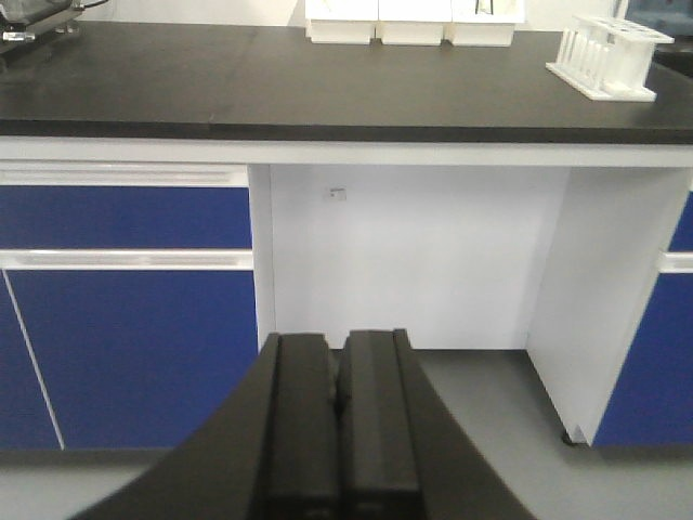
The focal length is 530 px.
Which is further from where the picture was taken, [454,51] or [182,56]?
[454,51]

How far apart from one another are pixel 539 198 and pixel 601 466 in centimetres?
55.8

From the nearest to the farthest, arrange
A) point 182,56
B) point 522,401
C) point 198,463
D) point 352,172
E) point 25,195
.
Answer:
point 198,463
point 25,195
point 182,56
point 352,172
point 522,401

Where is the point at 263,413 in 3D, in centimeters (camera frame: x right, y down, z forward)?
(-1.1, 2.8, 8.5)

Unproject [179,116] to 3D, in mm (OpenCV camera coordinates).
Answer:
(-214, -164, 739)

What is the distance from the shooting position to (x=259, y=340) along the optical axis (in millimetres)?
927

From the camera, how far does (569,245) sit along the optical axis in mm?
1138

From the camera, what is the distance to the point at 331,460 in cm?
8.0

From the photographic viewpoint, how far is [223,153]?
29.23 inches

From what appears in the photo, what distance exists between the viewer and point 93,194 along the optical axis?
0.782 m

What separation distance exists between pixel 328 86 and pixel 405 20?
1.214ft

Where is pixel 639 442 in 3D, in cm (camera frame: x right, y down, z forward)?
(58.5, 39.8, 104.0)

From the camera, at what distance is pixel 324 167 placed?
1.122m

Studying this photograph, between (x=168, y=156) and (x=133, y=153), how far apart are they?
0.046m

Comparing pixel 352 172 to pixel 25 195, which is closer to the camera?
pixel 25 195

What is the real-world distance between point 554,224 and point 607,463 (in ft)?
1.639

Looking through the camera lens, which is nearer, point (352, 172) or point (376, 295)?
point (352, 172)

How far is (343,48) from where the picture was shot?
1.131 meters

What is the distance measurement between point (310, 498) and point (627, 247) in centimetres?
100.5

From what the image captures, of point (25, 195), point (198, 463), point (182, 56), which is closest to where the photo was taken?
point (198, 463)

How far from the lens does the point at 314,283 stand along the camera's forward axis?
4.142 feet

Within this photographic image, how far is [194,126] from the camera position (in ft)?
2.363

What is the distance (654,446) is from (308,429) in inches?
51.55
